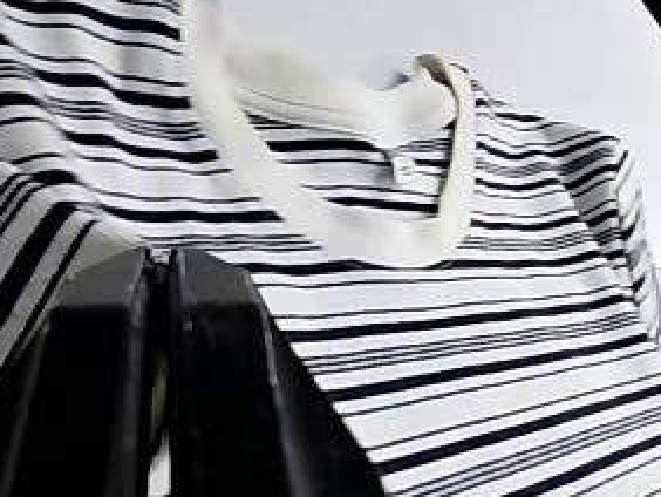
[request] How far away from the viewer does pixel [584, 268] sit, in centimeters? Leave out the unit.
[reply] 30.2
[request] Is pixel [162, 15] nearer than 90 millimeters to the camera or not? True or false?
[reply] false
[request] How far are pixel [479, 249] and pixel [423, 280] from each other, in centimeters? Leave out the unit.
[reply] 4.0
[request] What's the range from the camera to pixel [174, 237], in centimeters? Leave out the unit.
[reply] 16.1
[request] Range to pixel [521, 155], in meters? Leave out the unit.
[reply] 0.318
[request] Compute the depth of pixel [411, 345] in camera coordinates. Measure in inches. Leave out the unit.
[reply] 8.1
